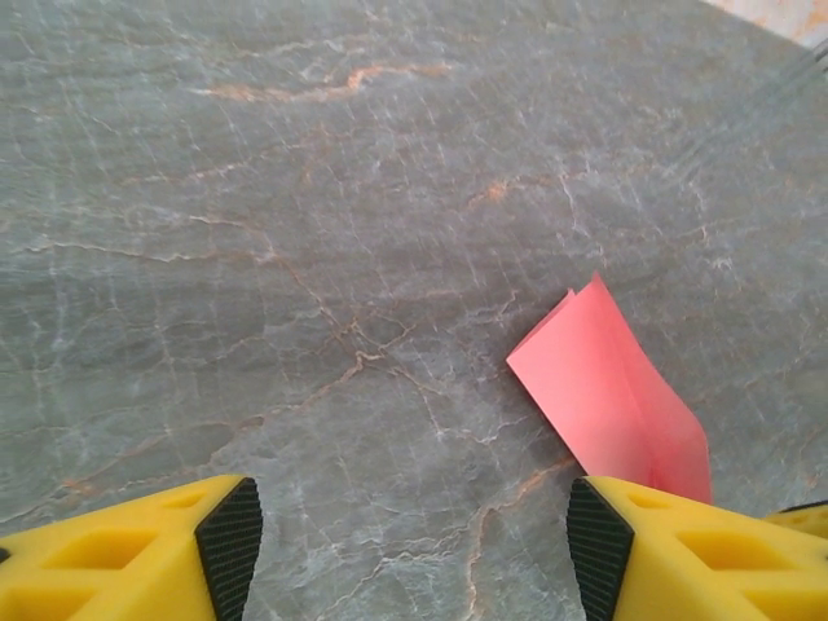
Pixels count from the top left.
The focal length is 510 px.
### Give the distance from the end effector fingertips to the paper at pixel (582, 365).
Estimated at 22.1 cm.

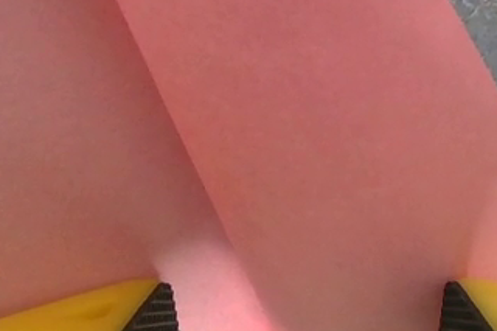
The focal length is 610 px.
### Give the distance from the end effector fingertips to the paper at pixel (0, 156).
Estimated at 4.9 cm.

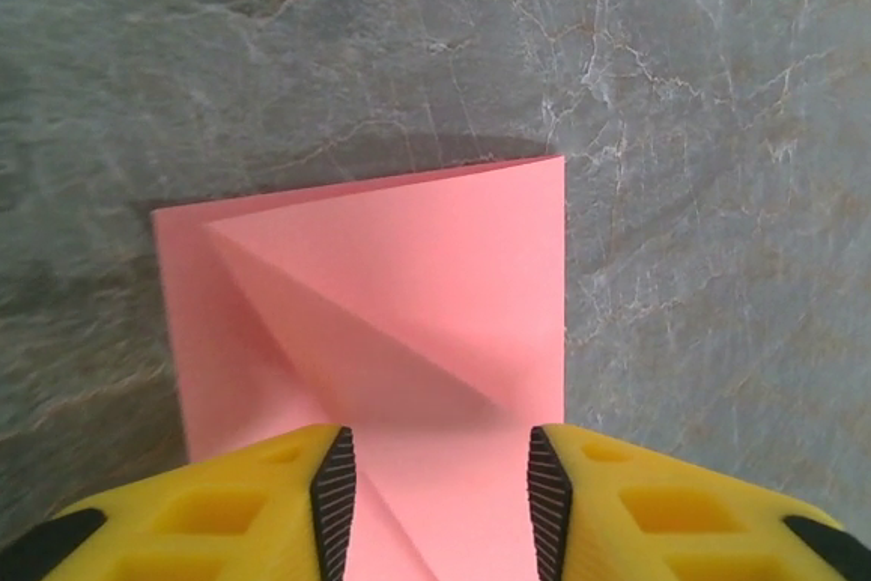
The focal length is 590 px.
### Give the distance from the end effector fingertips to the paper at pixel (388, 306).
Estimated at 3.1 cm.

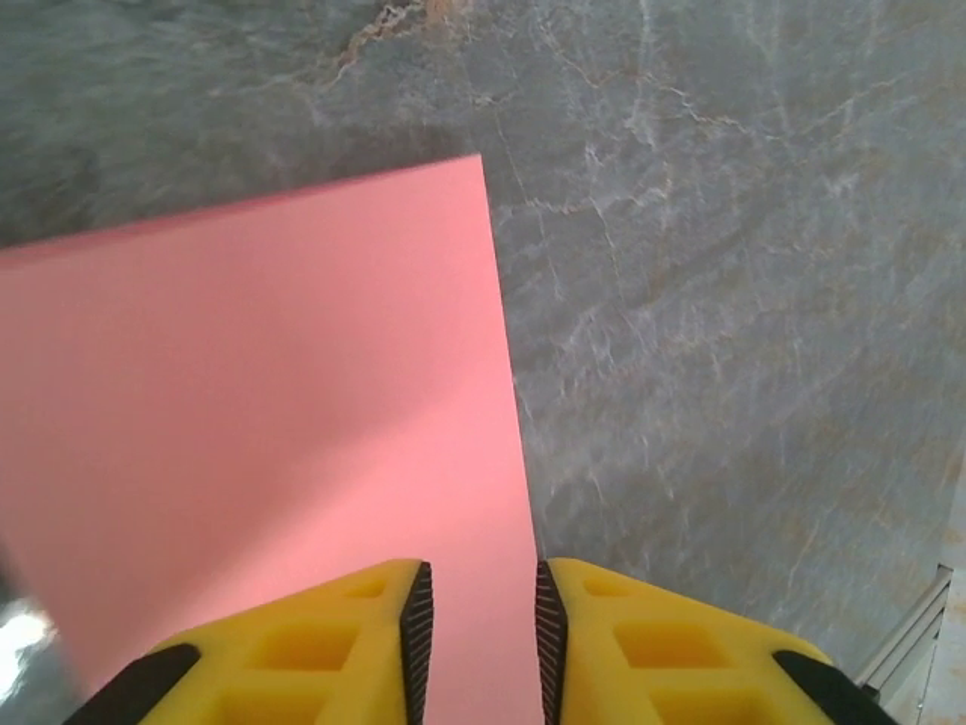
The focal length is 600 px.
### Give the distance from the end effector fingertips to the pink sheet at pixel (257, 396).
Estimated at 5.0 cm.

